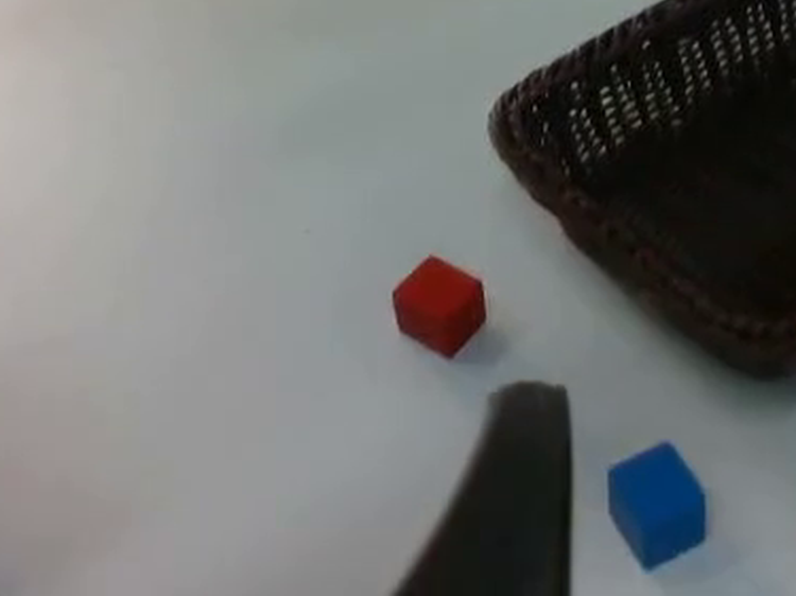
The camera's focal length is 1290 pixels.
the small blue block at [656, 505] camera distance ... 18.8in
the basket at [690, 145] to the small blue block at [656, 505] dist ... 8.5in
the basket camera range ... 25.4in
